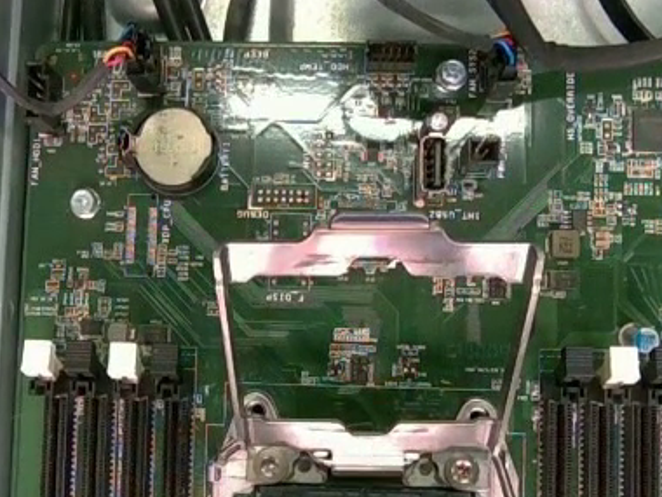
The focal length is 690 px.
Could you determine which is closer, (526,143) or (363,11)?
(526,143)

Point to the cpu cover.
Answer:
(281, 253)

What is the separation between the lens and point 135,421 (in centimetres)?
16.8

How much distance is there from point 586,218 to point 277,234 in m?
0.08

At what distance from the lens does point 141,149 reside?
17.6 cm

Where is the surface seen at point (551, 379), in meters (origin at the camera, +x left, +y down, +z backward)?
(-0.055, 0.033, -0.171)

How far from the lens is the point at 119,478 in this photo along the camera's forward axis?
167mm

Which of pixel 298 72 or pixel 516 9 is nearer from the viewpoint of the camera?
pixel 516 9

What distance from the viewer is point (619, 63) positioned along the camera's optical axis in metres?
0.17

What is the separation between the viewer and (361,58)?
185mm

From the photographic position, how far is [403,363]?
6.81 inches

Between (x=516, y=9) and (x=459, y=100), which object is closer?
(x=516, y=9)

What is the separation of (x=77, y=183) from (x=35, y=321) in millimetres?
38

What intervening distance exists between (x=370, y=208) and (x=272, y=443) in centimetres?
6.4

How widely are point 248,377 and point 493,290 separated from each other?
66mm

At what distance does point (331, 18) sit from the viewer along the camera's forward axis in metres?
0.20

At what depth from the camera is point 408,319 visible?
175mm

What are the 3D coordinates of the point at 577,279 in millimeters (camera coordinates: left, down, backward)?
(-62, 8, -175)
